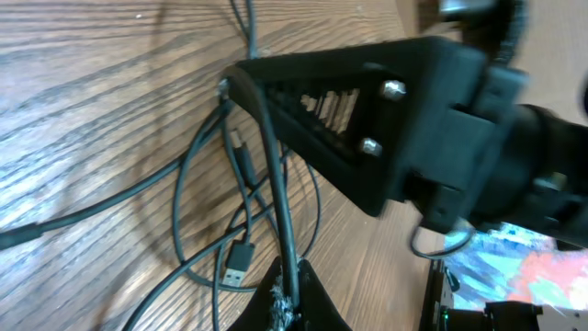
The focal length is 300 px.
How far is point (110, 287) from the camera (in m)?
0.146
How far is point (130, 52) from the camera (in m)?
0.176
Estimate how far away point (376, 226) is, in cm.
41.2
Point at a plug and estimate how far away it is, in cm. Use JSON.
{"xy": [240, 258], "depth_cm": 20.5}
